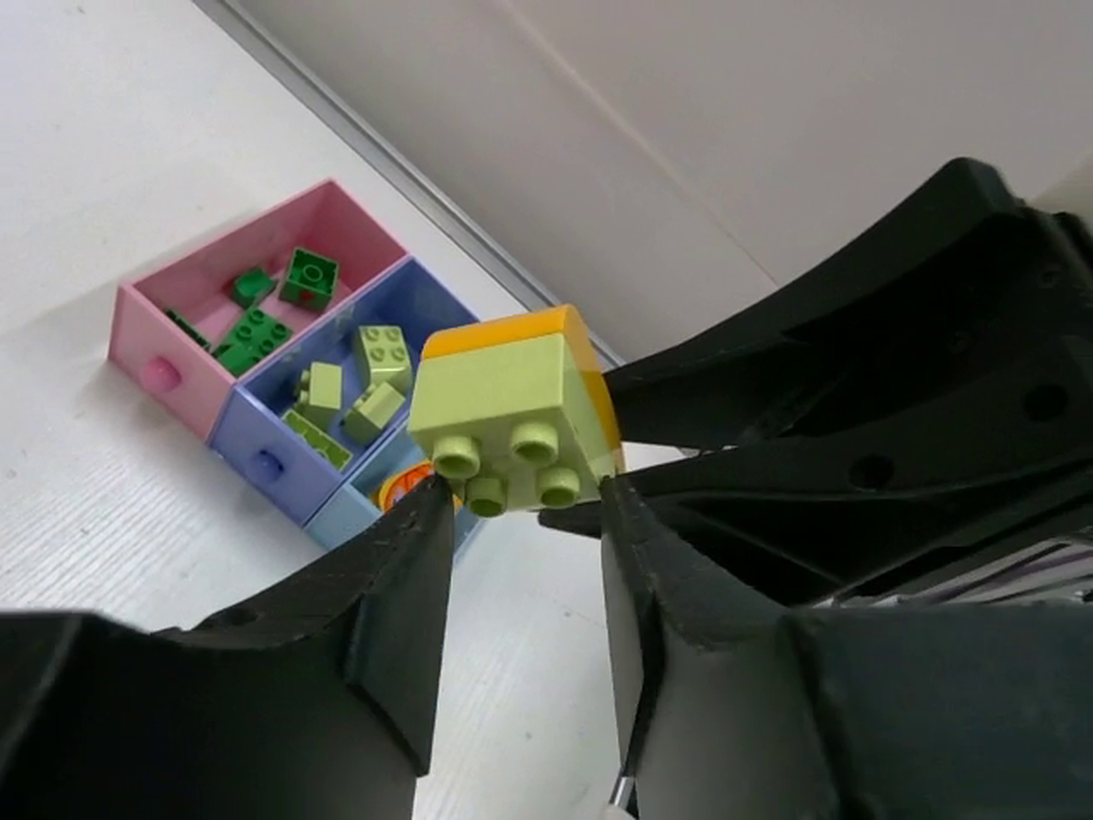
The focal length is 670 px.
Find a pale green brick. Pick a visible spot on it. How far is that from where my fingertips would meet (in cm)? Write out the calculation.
Where the fingertips would meet: pixel (525, 492), depth ≈ 14.9 cm
Pale green brick: pixel (506, 404), depth ≈ 12.7 cm
Ahead = object depth - fingertip depth = 12.7 - 14.9 = -2.2 cm
Right of the fingertips ≈ -0.3 cm
Down from the fingertips ≈ -1.9 cm
Straight-line distance = √(ahead² + right² + down²) = √((-2.2)² + (-0.3)² + (-1.9)²) = 2.9 cm
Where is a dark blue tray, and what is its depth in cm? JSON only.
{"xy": [257, 453], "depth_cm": 36.9}
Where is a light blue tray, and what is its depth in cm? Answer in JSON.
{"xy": [350, 513], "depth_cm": 36.4}
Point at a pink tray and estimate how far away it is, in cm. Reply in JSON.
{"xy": [144, 335], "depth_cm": 35.0}
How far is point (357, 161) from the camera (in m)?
0.574
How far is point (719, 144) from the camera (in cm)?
54.5
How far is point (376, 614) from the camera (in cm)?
7.9
